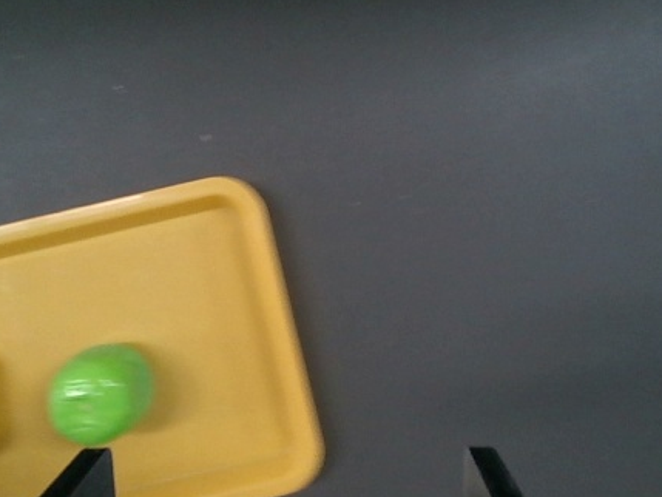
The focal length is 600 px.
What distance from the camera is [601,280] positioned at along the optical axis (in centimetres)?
52.1

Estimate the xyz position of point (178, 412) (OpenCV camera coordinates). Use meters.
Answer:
(-0.128, 0.138, 0.496)

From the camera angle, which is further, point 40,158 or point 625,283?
point 625,283

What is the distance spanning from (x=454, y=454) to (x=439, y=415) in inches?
1.48

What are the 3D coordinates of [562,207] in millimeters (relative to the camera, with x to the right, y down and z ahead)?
(198, -35, 515)

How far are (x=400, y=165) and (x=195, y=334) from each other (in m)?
0.221

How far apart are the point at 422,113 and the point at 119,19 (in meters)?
0.258

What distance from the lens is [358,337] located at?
506mm

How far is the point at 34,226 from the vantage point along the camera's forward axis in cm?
46.4

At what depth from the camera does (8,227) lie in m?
0.463

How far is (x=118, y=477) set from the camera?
0.494 meters

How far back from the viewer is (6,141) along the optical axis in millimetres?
475

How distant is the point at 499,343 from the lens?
516mm

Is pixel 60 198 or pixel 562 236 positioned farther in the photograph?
pixel 562 236

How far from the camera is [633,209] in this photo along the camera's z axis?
0.520m

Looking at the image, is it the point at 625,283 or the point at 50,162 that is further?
the point at 625,283

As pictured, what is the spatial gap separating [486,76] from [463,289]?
0.590ft

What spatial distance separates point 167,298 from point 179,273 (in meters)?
0.023

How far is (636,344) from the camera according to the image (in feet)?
1.728

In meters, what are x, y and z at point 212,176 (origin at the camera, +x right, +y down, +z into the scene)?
(-0.098, -0.059, 0.490)

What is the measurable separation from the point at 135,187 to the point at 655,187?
1.450ft
